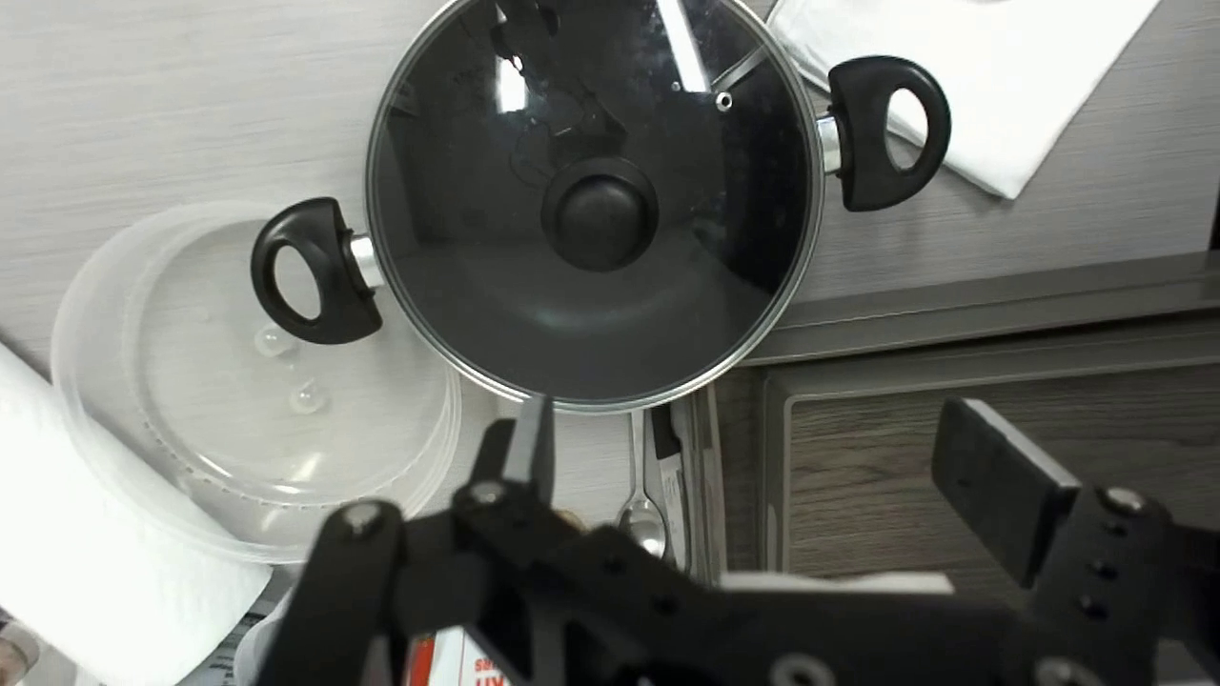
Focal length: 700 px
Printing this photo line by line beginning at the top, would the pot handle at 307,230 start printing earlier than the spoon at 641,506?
Yes
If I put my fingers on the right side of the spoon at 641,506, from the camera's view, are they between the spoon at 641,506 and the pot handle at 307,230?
No
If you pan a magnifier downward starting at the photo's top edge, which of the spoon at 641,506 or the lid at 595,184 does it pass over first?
The lid
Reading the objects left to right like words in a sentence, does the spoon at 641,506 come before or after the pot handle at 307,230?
After
